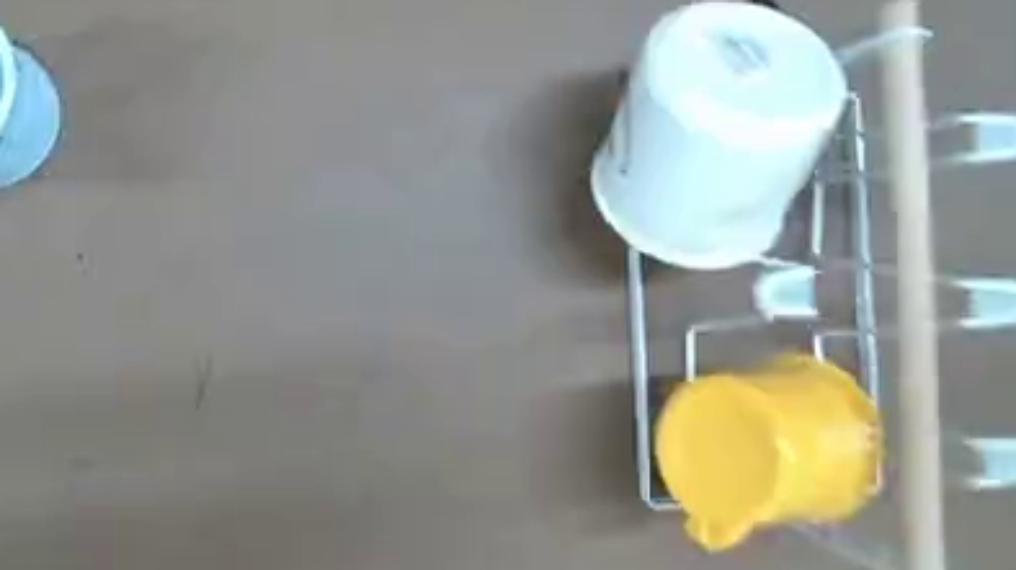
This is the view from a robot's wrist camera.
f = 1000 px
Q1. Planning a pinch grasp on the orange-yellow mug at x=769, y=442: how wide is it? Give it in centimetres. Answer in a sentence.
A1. A grasp on the orange-yellow mug at x=769, y=442 requires a jaw opening of about 6.6 centimetres.

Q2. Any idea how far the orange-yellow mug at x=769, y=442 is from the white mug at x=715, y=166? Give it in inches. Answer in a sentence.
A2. The white mug at x=715, y=166 lies at a distance from the orange-yellow mug at x=769, y=442 of about 4.6 inches.

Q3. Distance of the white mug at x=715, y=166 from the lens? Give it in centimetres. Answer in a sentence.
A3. In this image, the depth of the white mug at x=715, y=166 is roughly 41.8 centimetres.

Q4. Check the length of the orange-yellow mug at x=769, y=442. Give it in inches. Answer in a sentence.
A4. Measured end to end, the orange-yellow mug at x=769, y=442 is approximately 3.9 inches.

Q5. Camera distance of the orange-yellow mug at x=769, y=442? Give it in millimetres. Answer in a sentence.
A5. From where the picture was taken, the orange-yellow mug at x=769, y=442 is about 410 millimetres away.

